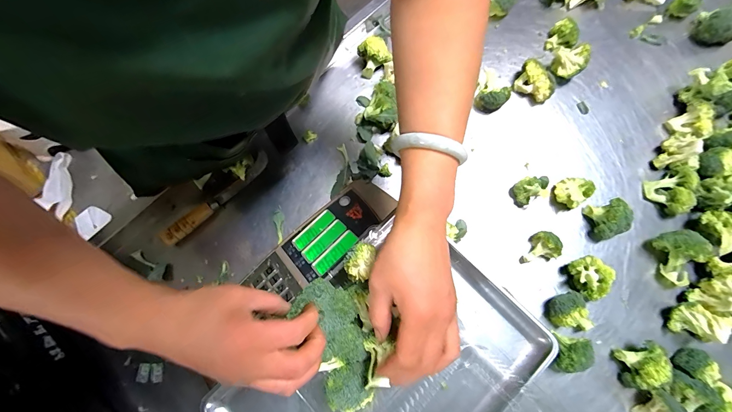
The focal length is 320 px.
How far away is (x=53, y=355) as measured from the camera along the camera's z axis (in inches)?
16.94

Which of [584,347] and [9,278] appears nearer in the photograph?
[9,278]

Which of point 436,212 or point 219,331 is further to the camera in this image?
point 436,212

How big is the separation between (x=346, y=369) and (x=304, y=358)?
92mm

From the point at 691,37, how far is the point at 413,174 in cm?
67.3

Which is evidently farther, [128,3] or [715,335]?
[715,335]

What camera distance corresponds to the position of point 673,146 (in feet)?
1.67

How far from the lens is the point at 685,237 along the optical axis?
0.45 m

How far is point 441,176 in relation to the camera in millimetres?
285

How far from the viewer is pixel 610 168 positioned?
532 millimetres

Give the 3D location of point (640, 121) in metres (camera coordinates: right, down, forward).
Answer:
(0.462, -0.143, 0.545)

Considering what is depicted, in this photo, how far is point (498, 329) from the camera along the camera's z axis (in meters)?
0.37

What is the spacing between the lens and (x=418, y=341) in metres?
0.26

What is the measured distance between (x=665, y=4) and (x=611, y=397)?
67.8 cm

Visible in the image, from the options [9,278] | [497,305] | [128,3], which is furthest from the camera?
[497,305]

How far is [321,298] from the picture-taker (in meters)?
0.32

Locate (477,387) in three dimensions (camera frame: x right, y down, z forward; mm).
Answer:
(125, 203, 361)

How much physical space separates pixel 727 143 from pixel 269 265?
72.1cm

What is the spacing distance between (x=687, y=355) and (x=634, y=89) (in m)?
0.42

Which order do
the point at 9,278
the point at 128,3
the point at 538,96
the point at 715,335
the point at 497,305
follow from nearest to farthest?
the point at 128,3, the point at 9,278, the point at 497,305, the point at 715,335, the point at 538,96

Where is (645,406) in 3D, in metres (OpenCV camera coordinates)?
(0.366, 0.264, 0.422)

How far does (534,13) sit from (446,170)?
50.2 centimetres

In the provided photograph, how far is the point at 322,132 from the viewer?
55.8 cm
